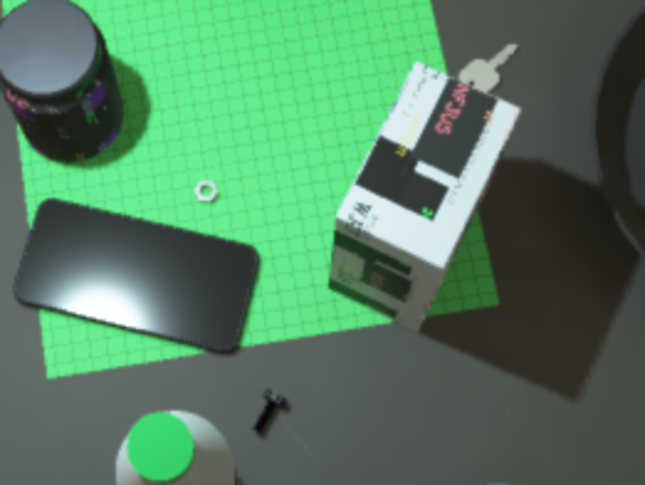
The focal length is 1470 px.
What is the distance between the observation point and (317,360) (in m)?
0.909

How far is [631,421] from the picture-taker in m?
0.904

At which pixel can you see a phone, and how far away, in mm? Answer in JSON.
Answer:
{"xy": [137, 275], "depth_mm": 911}

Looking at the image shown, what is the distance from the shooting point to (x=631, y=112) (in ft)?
3.121

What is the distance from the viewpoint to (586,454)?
0.899 m
